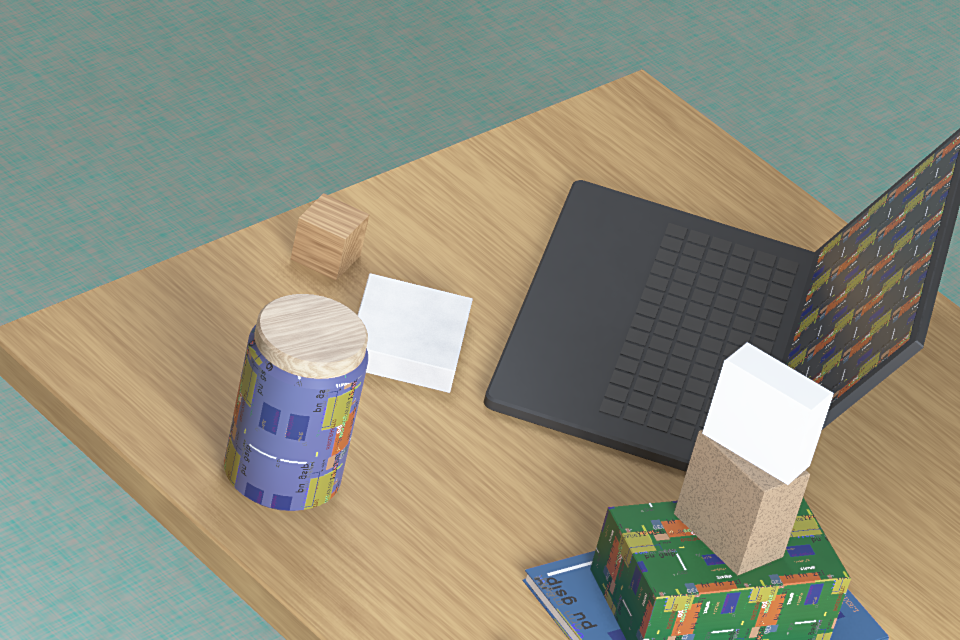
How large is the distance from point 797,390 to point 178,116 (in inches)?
65.17

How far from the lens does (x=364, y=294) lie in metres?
2.83

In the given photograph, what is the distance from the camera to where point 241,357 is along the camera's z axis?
2.78 meters

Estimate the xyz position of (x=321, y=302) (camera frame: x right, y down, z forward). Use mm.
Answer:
(-113, -13, 2621)

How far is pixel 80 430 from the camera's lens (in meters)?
2.70

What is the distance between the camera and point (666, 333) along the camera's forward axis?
2884 mm

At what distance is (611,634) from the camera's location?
2603 mm

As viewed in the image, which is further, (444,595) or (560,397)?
(560,397)

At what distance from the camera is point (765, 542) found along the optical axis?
2578 millimetres

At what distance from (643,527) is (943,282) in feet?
5.09

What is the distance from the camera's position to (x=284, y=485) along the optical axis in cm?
263.0

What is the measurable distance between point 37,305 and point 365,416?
1065 mm

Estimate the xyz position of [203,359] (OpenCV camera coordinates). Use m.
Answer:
(-0.209, 0.030, 2.769)

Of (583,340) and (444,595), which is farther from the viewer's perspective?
(583,340)

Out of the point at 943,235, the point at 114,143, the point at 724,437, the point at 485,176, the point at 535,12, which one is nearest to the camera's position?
the point at 724,437

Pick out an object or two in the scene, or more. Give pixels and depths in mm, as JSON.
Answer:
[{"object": "box", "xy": [703, 592], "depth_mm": 2562}, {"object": "laptop", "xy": [706, 291], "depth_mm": 2939}]

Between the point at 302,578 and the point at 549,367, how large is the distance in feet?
1.05

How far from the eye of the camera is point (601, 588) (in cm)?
263.4
